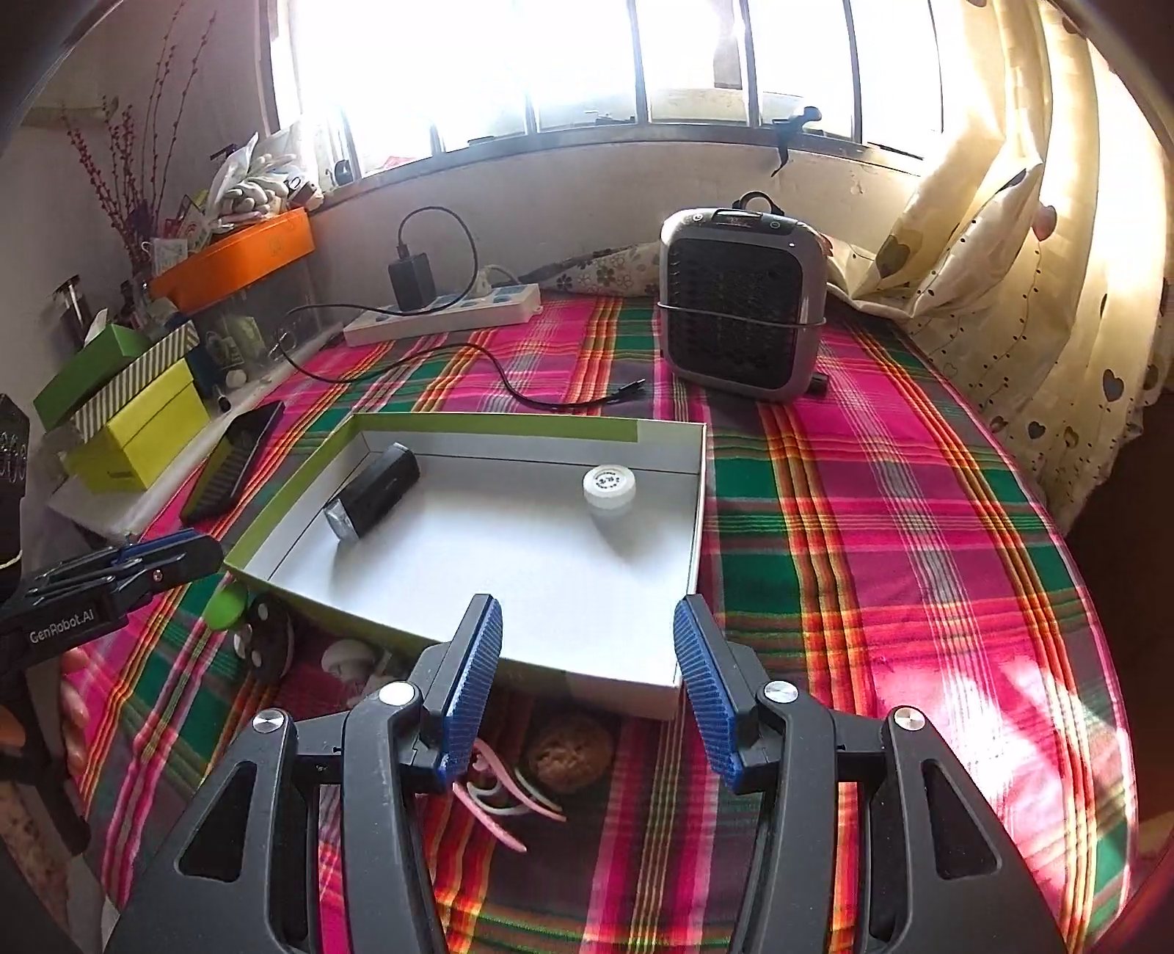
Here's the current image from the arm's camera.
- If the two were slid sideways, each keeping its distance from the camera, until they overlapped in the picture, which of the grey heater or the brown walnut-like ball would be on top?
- The brown walnut-like ball
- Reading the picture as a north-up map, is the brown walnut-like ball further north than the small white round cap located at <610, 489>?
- No
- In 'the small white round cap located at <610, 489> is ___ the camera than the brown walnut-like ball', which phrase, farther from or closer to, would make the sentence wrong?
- Closer to
